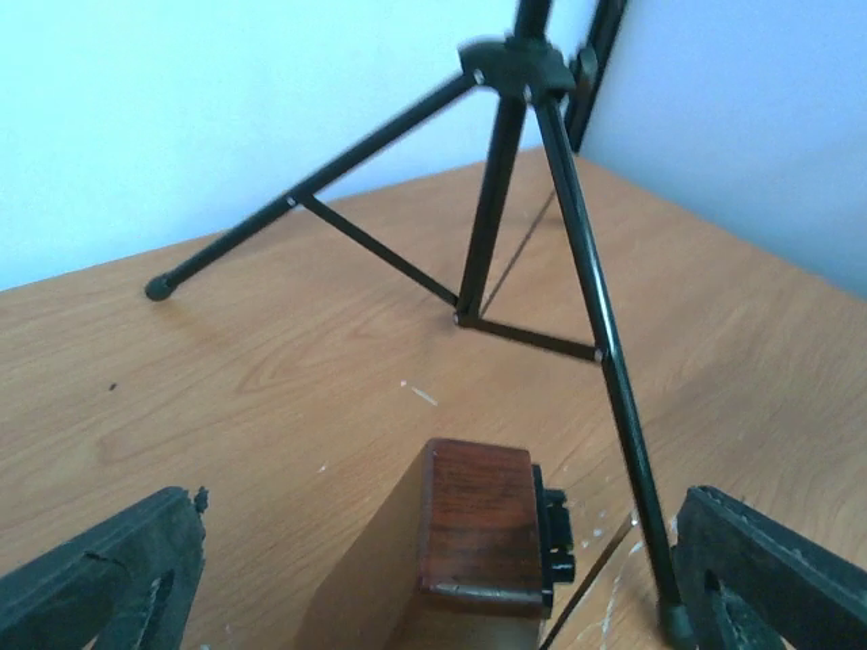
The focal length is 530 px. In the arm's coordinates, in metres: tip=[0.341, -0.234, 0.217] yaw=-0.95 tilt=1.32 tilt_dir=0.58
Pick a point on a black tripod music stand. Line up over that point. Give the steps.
Black tripod music stand: pixel (529, 73)
Where the gripper would land: (428, 549)
Offset right in the picture ≈ 0.047 m
Offset up in the picture ≈ 0.252 m
Picture right, in the arm's axes = (cos(yaw), sin(yaw)) = (cos(-0.95), sin(-0.95)) = (0.582, -0.813)
Picture up, in the arm's axes = (-sin(yaw), cos(yaw)) = (0.813, 0.582)
Move = offset right × picture right + offset up × picture up = 0.047 × (0.582, -0.813) + 0.252 × (0.813, 0.582) = (0.232, 0.108) m
New position = tip + move = (0.341, -0.234) + (0.232, 0.108) = (0.573, -0.126) m
Length of the move = √(0.232² + 0.108²) = 0.256 m
Lined up before the move (within 0.02 m)? 0.256 ≥ 0.02, so no
